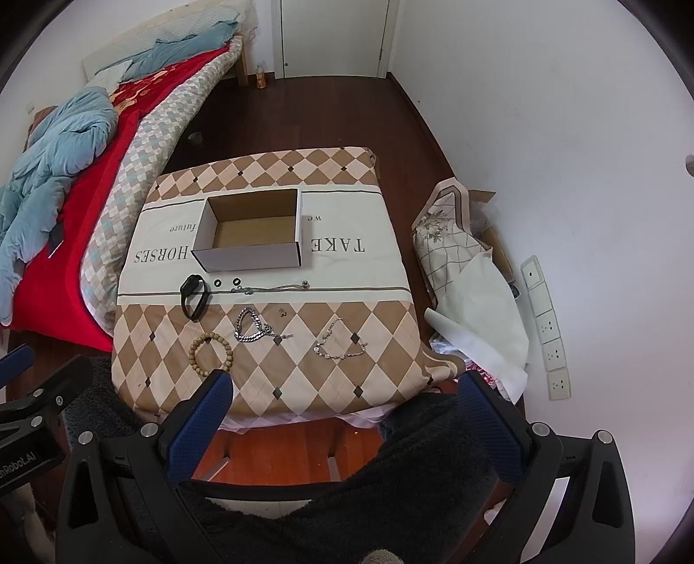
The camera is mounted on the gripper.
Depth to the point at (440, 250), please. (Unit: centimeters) 77.0 cm
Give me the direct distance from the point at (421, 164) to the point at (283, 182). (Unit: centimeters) 100.5 cm
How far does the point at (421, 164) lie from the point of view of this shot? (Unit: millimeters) 1254 mm
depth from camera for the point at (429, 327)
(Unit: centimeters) 87.0 cm
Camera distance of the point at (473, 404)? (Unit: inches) 3.6 in
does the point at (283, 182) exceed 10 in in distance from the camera yes
